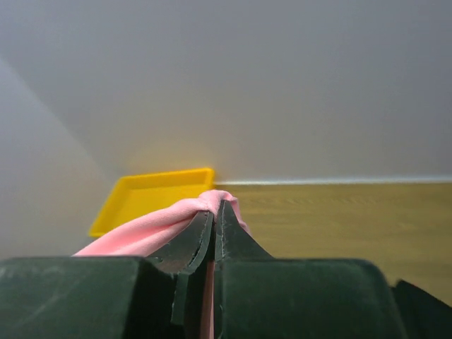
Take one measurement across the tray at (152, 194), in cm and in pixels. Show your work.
Real span ≈ 39.5 cm
Edge pixels: (99, 211), (208, 167)
Span in pixels = √((208 - 99)² + (211 - 167)²) = 118 px
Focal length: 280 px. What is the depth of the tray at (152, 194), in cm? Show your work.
Distance = focal length · real span / span in pixels = 280 · 39.5 / 118 = 93.7 cm
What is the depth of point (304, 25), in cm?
50.5
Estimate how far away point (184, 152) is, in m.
0.850
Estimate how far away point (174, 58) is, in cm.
62.1
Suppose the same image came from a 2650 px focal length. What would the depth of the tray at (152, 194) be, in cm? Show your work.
Distance = focal length · real span / span in pixels = 2650 · 39.5 / 118 = 887.1 cm
